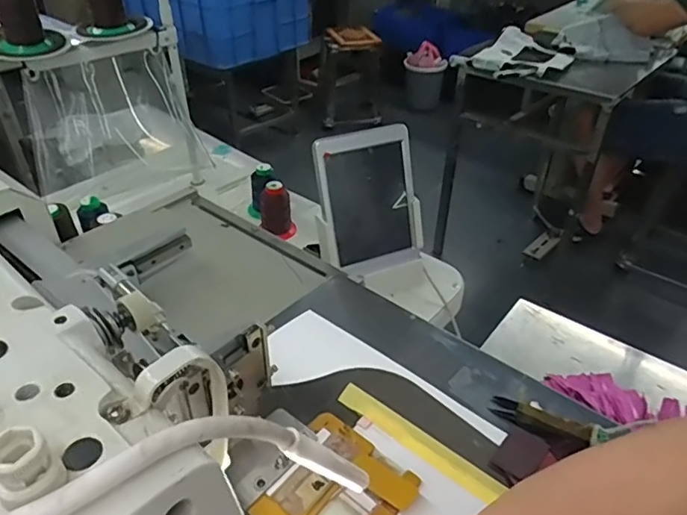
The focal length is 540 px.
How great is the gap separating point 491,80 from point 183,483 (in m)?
1.609

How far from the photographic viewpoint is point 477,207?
2.114 meters

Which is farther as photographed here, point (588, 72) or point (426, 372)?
point (588, 72)

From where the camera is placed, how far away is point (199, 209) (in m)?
0.810

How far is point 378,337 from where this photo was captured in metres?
0.596

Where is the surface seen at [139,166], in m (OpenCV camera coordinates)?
(-0.396, -0.176, 1.051)

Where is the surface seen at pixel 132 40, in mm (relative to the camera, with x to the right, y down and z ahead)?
(-339, -349, 870)

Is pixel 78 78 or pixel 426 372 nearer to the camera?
pixel 426 372

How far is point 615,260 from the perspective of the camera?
2136mm

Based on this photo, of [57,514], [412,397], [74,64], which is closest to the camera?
[57,514]

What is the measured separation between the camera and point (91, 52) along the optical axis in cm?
83.1

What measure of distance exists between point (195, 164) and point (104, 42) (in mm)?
277

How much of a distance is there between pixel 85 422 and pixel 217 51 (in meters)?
2.418

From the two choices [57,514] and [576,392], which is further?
[576,392]

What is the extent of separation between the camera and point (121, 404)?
0.686 feet

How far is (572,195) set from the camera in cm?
212.4

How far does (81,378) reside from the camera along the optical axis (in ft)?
0.703

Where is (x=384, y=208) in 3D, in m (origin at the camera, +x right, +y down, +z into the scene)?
(0.060, -0.072, 0.794)

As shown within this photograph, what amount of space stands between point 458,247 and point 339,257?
1.408 metres

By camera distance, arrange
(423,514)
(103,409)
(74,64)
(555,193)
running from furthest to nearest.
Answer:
(555,193) > (74,64) > (423,514) > (103,409)

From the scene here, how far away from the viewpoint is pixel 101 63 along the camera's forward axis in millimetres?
847

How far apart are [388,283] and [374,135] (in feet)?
0.731

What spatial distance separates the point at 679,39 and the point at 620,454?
6.955 ft
